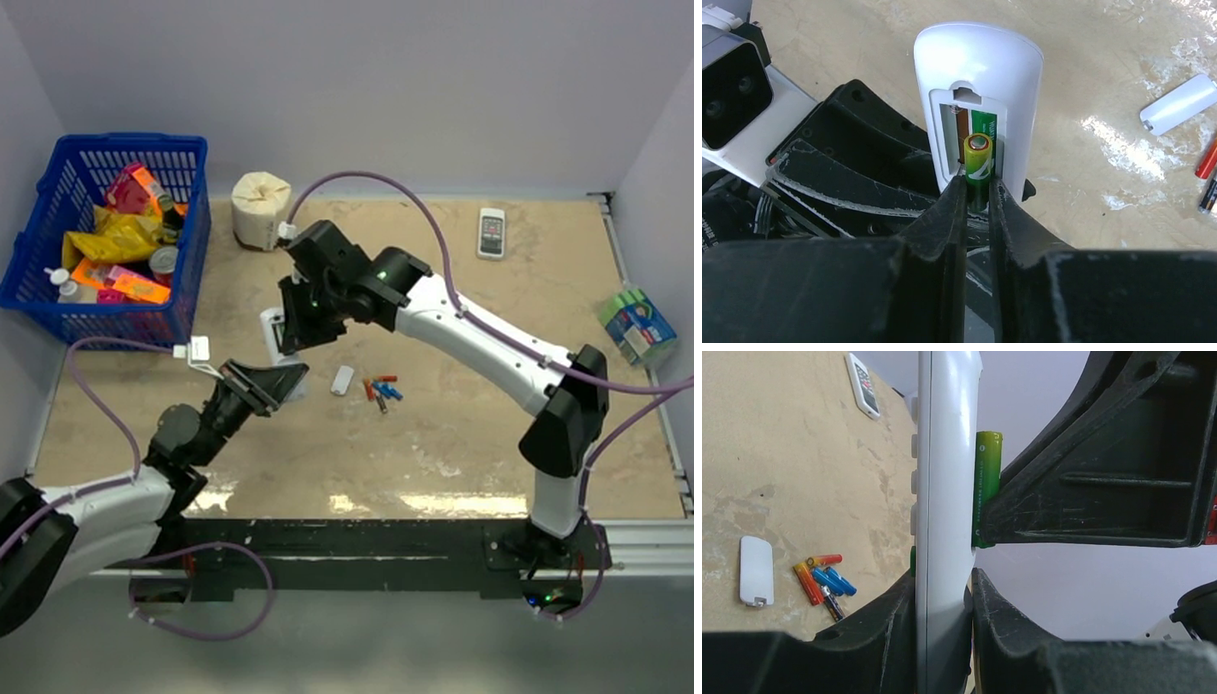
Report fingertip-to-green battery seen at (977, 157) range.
2.6cm.
